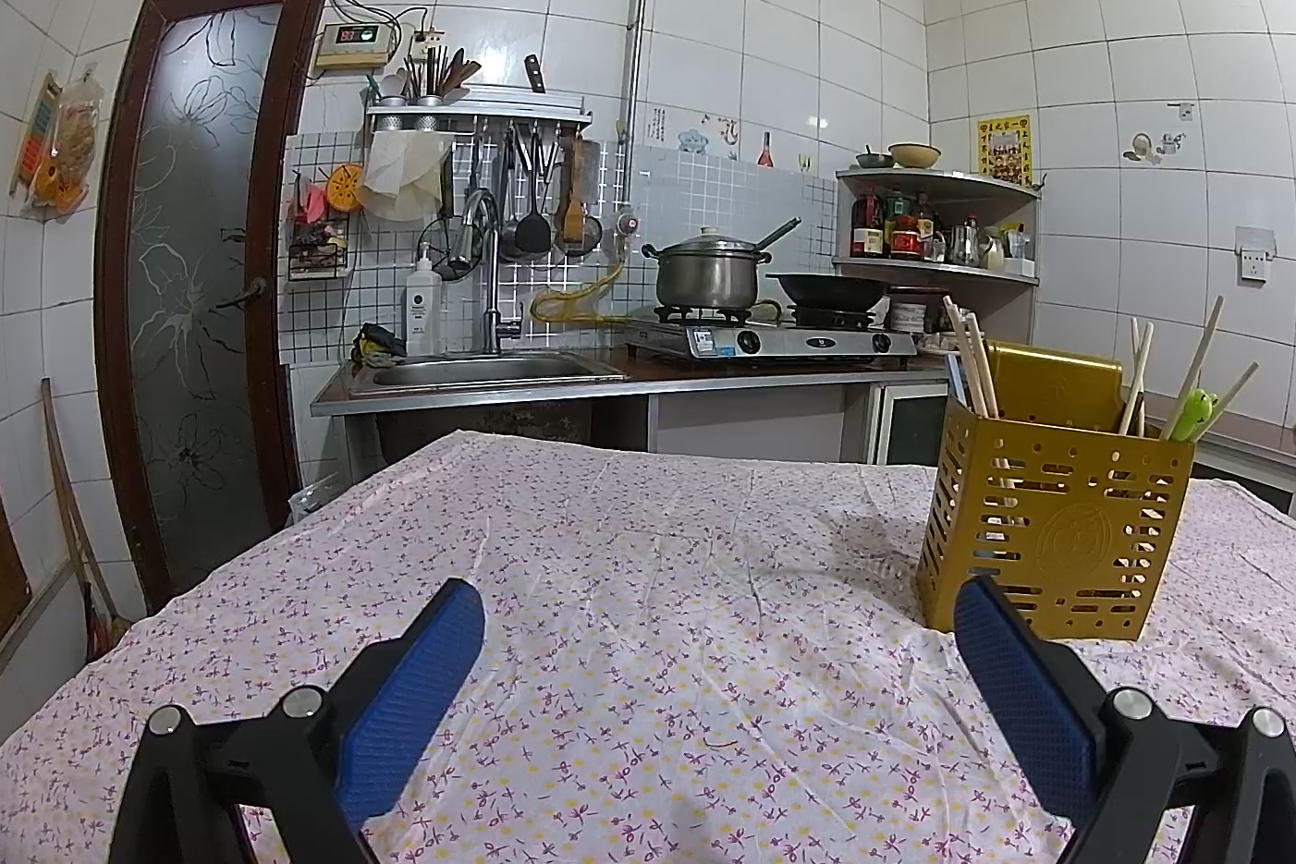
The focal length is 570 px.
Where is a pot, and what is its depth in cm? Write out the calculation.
Position in the image: (707, 271)
Endpoints: (721, 237), (730, 310)
Size in the image = sqrt((730 - 721)^2 + (310 - 237)^2) = 74 px
Real size: about 16.9 cm
Distance from the camera = focal length * real size / size in the image = 570 * 16.9 / 74 = 130.2 cm
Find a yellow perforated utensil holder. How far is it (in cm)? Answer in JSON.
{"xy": [1067, 517], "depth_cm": 27.1}
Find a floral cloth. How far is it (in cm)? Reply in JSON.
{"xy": [707, 780], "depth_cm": 19.0}
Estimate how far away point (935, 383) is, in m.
1.469
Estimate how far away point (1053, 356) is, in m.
0.327
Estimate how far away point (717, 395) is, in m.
1.172
